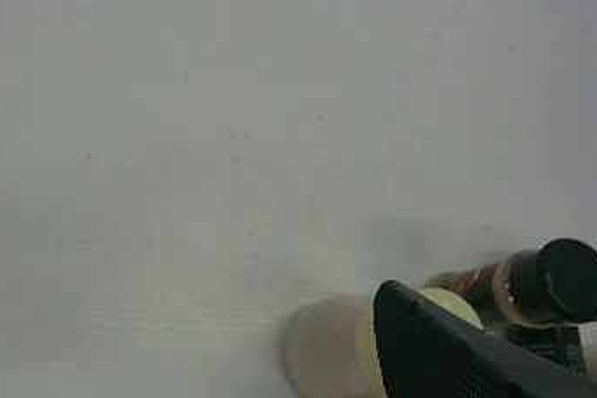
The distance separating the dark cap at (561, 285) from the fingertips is 9.5in.
